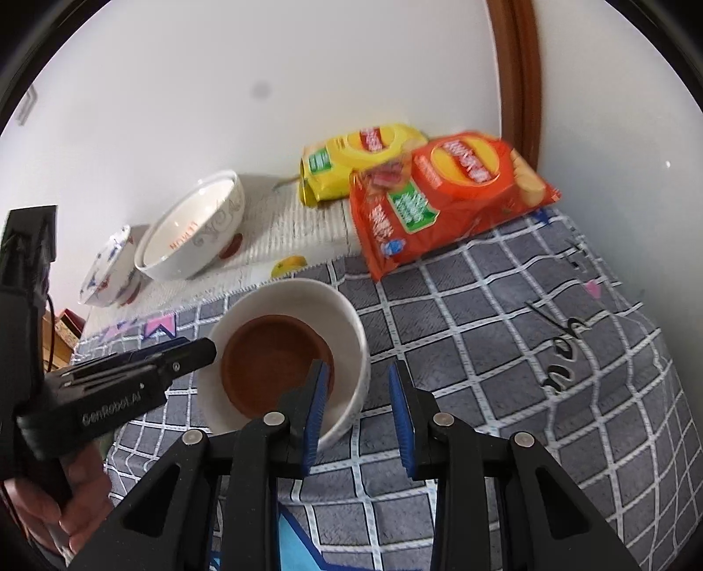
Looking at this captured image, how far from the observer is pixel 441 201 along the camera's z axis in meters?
0.206

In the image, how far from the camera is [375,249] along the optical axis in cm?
21.9

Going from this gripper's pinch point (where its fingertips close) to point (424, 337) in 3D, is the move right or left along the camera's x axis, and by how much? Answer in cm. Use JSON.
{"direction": "right", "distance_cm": 4.8}

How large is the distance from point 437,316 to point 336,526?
172mm

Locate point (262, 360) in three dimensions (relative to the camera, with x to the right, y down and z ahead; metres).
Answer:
(-0.065, 0.042, 0.173)

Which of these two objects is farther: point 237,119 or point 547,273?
point 237,119

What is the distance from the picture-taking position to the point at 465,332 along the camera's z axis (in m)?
0.186

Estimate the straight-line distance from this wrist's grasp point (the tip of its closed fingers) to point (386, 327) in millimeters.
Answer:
81

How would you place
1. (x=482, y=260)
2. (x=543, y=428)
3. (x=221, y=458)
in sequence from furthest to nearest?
(x=482, y=260) > (x=543, y=428) > (x=221, y=458)

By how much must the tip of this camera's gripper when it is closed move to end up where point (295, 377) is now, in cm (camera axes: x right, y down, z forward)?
(-4.1, 1.5, 4.0)

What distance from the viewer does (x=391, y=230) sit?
0.209 m

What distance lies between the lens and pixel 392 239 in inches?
8.25

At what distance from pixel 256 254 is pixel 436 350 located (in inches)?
9.40

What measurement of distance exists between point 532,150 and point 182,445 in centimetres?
55.2

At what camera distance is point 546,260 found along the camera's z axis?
19.9cm

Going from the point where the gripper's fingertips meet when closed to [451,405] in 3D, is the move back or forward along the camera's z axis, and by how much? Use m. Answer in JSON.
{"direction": "forward", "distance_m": 0.029}

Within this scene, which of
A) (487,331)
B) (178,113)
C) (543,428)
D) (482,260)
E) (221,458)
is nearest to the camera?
(221,458)

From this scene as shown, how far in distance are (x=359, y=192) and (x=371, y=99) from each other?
216mm

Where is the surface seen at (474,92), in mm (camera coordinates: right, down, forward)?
(192, -340, 318)

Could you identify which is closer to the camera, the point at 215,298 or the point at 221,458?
the point at 221,458

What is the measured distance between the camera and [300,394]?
0.091 meters

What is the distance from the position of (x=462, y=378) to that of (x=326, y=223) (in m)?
0.225

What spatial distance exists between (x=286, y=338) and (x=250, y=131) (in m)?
0.345

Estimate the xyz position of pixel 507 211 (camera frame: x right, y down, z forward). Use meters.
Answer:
(0.134, -0.079, 0.207)

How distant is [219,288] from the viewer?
28.5 centimetres

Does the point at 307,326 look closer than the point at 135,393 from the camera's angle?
No

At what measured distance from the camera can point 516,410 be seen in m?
0.133
